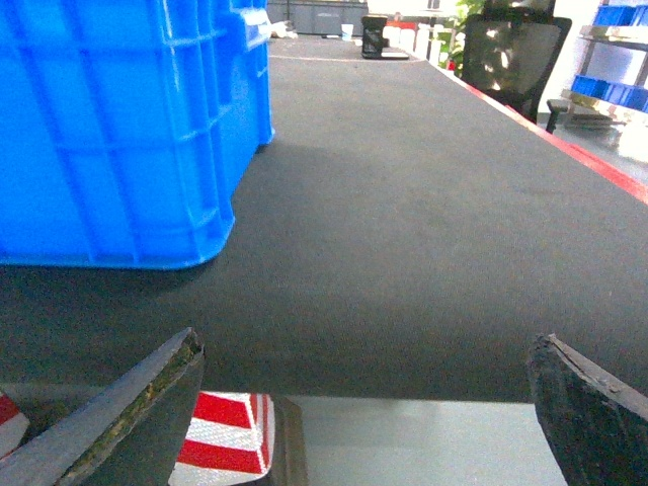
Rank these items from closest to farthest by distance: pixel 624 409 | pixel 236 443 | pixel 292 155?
pixel 624 409, pixel 292 155, pixel 236 443

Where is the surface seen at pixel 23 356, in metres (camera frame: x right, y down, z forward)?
(-0.171, 0.059, 0.224)

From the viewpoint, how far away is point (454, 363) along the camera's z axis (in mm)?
231

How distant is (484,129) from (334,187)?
361mm

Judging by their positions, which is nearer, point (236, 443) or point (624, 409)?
point (624, 409)

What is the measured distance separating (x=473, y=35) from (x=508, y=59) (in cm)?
22.3

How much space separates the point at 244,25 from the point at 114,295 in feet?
0.653

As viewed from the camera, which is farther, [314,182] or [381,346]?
[314,182]

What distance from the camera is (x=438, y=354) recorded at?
0.234 metres

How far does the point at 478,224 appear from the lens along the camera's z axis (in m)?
0.343

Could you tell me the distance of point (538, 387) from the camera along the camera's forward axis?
0.096m

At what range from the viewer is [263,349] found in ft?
0.750

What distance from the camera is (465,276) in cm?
27.8

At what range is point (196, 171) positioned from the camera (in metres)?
0.246

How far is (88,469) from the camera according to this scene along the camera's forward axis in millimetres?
62

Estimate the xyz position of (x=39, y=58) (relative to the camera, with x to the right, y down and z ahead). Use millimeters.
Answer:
(-140, -93, 195)

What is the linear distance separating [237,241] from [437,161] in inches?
11.32

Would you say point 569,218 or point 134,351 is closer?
point 134,351

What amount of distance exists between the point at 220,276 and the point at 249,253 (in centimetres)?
3.1

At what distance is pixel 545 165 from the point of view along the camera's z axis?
48.4 cm

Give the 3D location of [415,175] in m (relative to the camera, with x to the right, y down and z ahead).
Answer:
(0.092, -0.083, 0.442)

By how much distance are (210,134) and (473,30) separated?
2244mm

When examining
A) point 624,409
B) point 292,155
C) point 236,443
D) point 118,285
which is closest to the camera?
point 624,409
